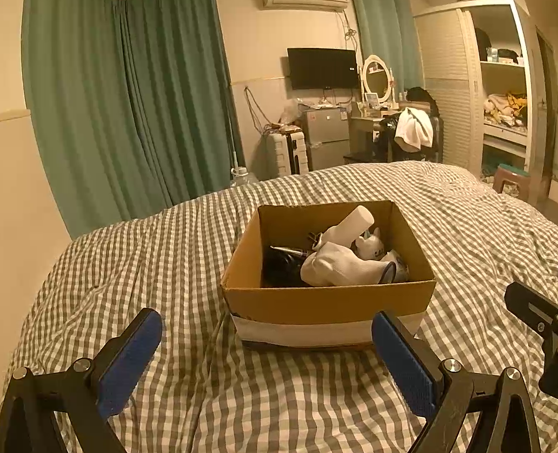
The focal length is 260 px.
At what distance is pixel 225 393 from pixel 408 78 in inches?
130.82

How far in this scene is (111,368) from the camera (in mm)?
63

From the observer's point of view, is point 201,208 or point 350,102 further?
point 350,102

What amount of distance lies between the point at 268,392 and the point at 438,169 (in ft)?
3.128

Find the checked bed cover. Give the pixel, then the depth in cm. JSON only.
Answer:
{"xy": [276, 411], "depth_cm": 19.2}

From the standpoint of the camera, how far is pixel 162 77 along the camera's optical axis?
194.5cm

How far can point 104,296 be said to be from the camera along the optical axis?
14.65 inches

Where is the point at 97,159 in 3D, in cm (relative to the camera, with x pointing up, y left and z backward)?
(40.4, 103.6, -117.3)

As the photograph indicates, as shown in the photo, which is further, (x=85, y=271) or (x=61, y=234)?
(x=61, y=234)

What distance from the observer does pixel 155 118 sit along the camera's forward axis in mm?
2072

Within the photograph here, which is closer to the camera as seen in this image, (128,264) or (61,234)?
(128,264)

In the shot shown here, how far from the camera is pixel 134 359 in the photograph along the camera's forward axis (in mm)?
78

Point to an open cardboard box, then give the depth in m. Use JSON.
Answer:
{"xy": [329, 300], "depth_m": 0.229}

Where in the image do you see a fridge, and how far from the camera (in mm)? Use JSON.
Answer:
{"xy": [326, 136], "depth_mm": 2155}

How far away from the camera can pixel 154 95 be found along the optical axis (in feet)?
6.521

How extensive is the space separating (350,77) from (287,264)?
261.4 cm

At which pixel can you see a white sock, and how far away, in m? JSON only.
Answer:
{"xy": [338, 267], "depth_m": 0.308}

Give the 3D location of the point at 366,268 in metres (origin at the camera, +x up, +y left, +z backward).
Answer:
(-0.049, -0.105, -0.289)

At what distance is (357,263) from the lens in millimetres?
302

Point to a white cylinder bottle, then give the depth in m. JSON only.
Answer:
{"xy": [353, 221], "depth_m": 0.345}

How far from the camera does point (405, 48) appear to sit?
2.219 meters

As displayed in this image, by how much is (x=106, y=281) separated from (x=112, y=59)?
2.126 m

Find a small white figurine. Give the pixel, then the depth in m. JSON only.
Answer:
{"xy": [371, 245], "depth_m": 0.363}
